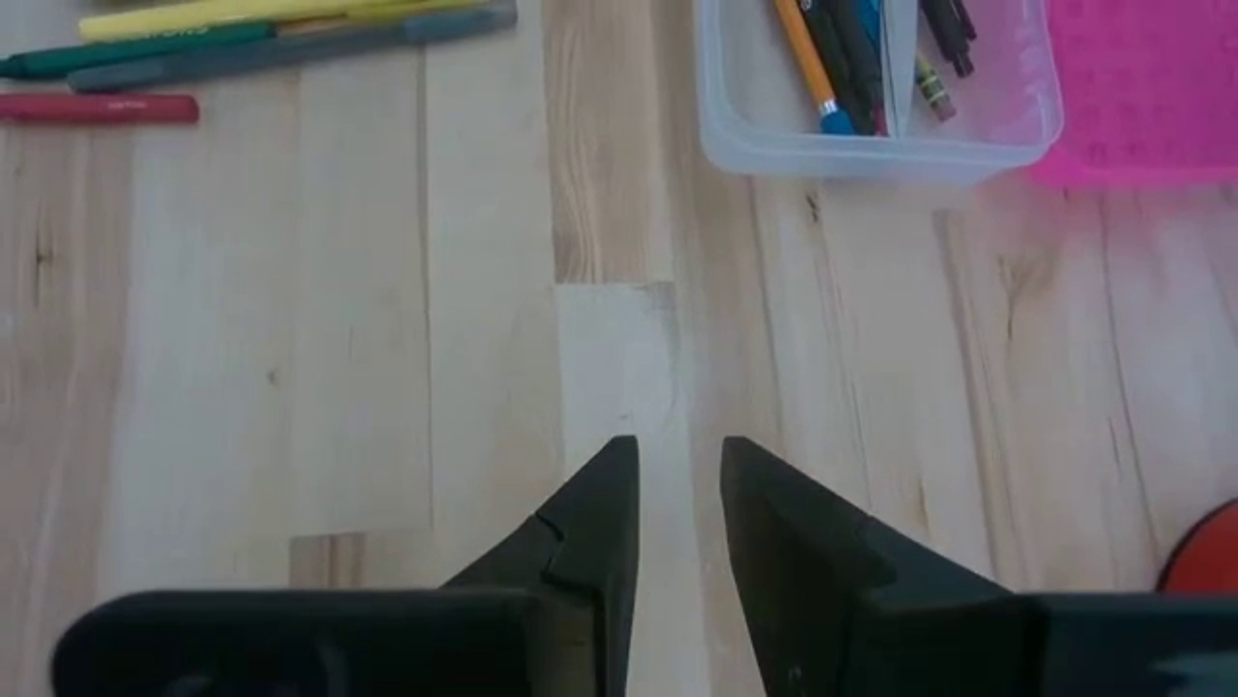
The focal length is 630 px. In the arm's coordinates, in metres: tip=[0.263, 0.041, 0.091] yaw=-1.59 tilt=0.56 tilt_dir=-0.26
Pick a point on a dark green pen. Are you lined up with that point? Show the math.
Dark green pen: at (49, 64)
Going straight down, the gripper lands at: (603, 464)
Error right in the picture ≈ -0.185 m
Error up in the picture ≈ 0.127 m
Picture right, in the arm's axes = (cos(yaw), sin(yaw)) = (cos(-1.59), sin(-1.59)) = (-0.019, -1.000)
Picture up, in the arm's axes = (-sin(yaw), cos(yaw)) = (1.000, -0.019)
Move = error right × picture right + error up × picture up = -0.185 × (-0.019, -1.000) + 0.127 × (1.000, -0.019) = (0.131, 0.183) m
New position = tip + move = (0.263, 0.041) + (0.131, 0.183) = (0.394, 0.224) m
Length of the move = √(0.131² + 0.183²) = 0.225 m
Lined up (within 0.02 m)? 0.225 ≥ 0.02, so no
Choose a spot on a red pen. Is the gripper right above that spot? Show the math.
Red pen: at (45, 107)
Going straight down, the gripper lands at: (603, 464)
Error right in the picture ≈ -0.186 m
Error up in the picture ≈ 0.113 m
Picture right, in the arm's axes = (cos(yaw), sin(yaw)) = (cos(-1.59), sin(-1.59)) = (-0.019, -1.000)
Picture up, in the arm's axes = (-sin(yaw), cos(yaw)) = (1.000, -0.019)
Move = error right × picture right + error up × picture up = -0.186 × (-0.019, -1.000) + 0.113 × (1.000, -0.019) = (0.117, 0.184) m
New position = tip + move = (0.263, 0.041) + (0.117, 0.184) = (0.380, 0.225) m
Length of the move = √(0.117² + 0.184²) = 0.218 m
Lined up (within 0.02 m)? 0.218 ≥ 0.02, so no
